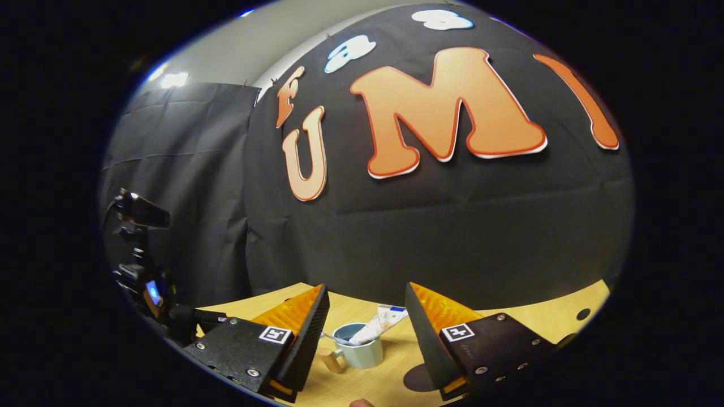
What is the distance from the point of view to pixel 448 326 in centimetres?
7.0

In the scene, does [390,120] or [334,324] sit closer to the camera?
[390,120]

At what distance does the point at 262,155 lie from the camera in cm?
73.0

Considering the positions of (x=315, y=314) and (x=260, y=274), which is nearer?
(x=315, y=314)

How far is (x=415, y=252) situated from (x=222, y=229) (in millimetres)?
865

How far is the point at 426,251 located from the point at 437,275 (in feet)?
0.20

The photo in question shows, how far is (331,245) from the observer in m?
0.49

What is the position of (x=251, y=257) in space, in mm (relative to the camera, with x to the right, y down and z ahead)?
(-557, 274, 750)

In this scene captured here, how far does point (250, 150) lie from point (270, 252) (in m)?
0.59

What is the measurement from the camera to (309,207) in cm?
53.6

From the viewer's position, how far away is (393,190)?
34.6 centimetres

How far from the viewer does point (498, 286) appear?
0.775ft

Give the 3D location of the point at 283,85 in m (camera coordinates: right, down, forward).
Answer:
(-0.399, -0.698, 0.636)

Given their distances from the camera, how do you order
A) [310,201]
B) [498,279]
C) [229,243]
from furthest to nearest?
[229,243] → [310,201] → [498,279]

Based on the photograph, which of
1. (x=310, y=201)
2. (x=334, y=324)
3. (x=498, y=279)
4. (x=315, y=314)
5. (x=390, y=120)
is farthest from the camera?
(x=310, y=201)

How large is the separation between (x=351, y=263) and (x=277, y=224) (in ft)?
1.36

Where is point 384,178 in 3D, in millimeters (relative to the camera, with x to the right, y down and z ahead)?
(40, -67, 354)

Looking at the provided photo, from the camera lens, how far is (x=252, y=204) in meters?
0.74

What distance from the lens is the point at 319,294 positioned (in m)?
0.12

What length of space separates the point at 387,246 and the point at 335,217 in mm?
163

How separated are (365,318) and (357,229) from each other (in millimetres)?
265

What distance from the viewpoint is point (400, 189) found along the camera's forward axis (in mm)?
336

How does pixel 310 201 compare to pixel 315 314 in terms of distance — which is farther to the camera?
pixel 310 201
